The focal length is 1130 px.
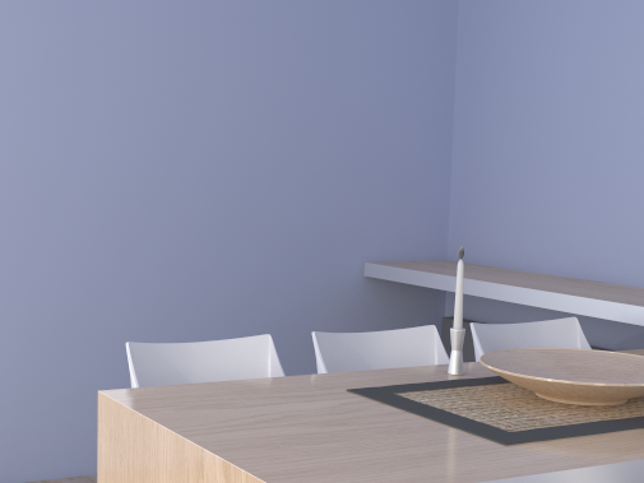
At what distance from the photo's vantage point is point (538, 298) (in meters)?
4.13

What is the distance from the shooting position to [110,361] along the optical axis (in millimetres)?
4507

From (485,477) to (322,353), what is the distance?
1271 mm

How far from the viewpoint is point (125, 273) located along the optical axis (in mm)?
4515

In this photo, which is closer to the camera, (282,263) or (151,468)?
(151,468)

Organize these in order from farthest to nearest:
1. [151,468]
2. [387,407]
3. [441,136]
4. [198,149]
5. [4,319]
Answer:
[441,136] > [198,149] > [4,319] > [387,407] > [151,468]

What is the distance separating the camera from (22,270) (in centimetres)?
429

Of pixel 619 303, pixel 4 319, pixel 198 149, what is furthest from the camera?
pixel 198 149

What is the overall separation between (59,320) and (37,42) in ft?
3.51

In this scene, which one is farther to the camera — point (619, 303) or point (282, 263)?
point (282, 263)

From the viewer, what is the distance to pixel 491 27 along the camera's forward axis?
5.07 meters

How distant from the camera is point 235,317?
15.7 ft

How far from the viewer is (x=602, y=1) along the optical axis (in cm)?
450

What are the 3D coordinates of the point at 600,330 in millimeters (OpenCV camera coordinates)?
(1089, 353, 4513)

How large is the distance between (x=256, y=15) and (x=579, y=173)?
1.46 meters

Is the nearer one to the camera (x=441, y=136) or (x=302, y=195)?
(x=302, y=195)

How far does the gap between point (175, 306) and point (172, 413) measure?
7.18 feet

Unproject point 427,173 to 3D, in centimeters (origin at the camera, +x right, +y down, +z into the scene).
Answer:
(48, -31, 525)

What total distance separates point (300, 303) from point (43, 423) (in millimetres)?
1235

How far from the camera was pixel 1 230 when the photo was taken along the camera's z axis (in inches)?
167

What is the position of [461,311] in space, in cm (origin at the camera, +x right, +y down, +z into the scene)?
(37, 19, 306)

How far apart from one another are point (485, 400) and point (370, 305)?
2426 mm

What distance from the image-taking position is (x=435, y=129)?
5.25 m
